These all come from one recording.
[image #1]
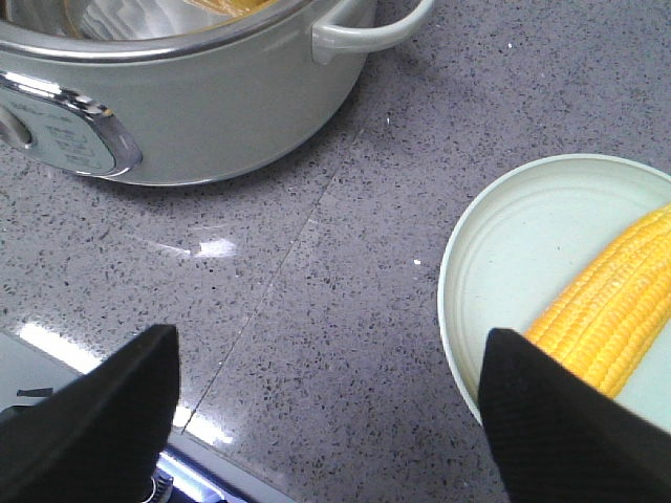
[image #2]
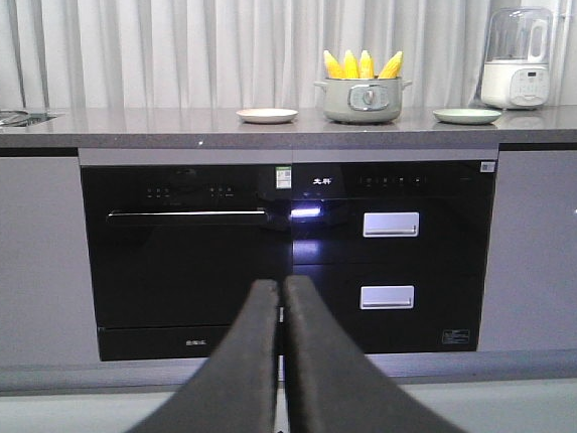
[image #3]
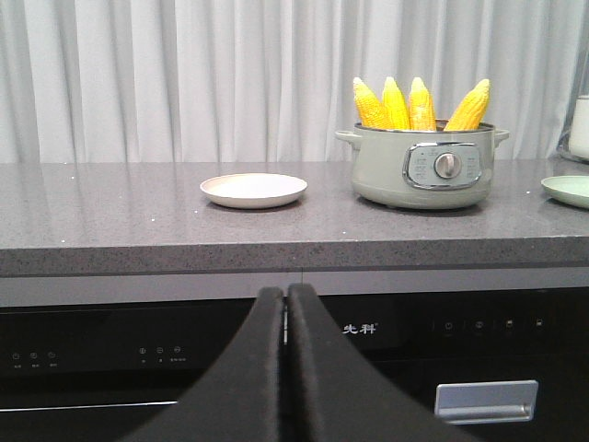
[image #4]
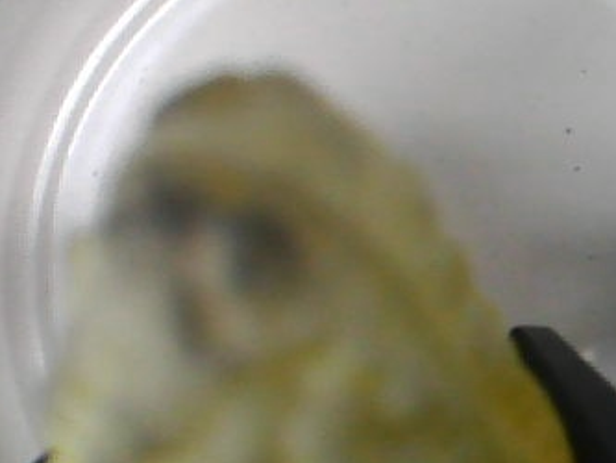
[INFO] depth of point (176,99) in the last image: 179 millimetres
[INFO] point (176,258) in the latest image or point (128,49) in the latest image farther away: Point (128,49) in the latest image
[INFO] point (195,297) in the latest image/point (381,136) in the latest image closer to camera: Point (195,297) in the latest image
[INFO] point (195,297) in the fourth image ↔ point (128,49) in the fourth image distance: 137 millimetres
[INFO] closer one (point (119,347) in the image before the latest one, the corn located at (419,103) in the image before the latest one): Point (119,347) in the image before the latest one
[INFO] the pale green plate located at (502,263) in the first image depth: 317 millimetres
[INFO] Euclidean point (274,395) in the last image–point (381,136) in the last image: 135 millimetres
